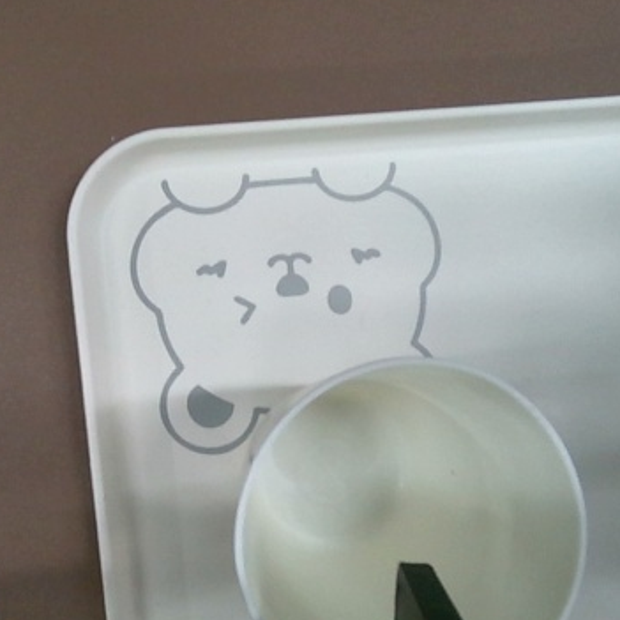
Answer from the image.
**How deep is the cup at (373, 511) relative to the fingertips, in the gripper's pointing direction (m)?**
approx. 0.063 m

